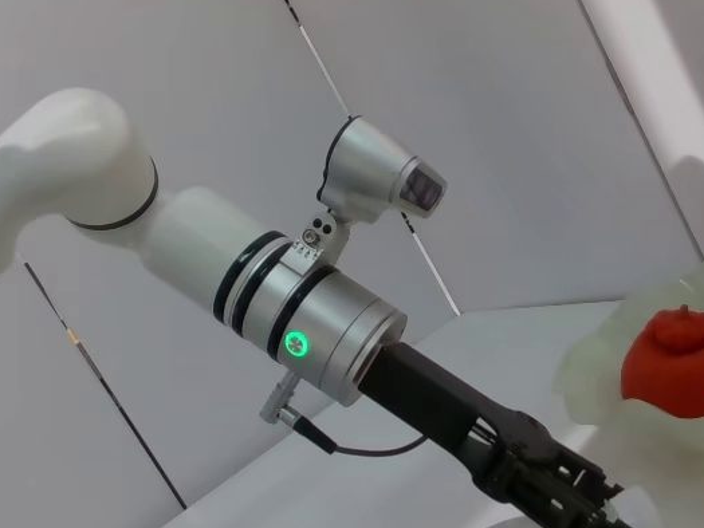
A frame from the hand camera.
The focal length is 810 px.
### How much distance separates the camera from pixel (392, 391)? Measure in m. Number only.
0.423

### Which of pixel (530, 487) and pixel (386, 26) is at the greater distance from the camera?
pixel (386, 26)

### Is pixel (677, 488) or is pixel (145, 276) the farther one from the camera?
pixel (145, 276)

### nearer the camera? pixel (651, 255) or pixel (199, 464)
pixel (651, 255)

